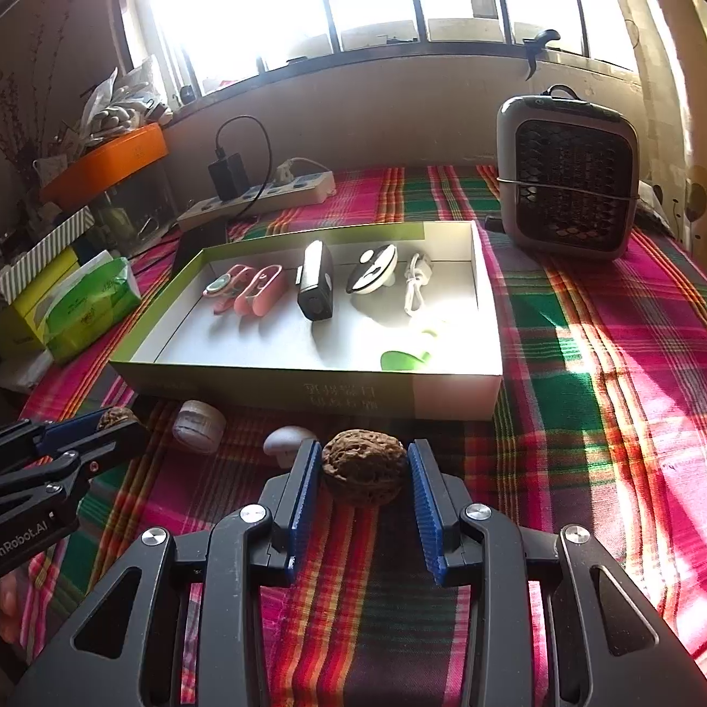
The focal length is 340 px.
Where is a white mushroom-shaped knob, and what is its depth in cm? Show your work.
Position in the image: (283, 442)
Edges: (274, 457), (300, 427)
Size in pixels = sqrt((300 - 274)^2 + (457 - 427)^2) = 40 px
True size: about 1.8 cm
Distance = focal length * true size / size in pixels = 340 * 1.8 / 40 = 15.3 cm
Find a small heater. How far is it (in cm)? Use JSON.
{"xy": [567, 153], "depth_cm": 17.0}
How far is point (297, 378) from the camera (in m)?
0.152
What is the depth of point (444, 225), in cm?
22.6
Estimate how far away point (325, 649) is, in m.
0.095
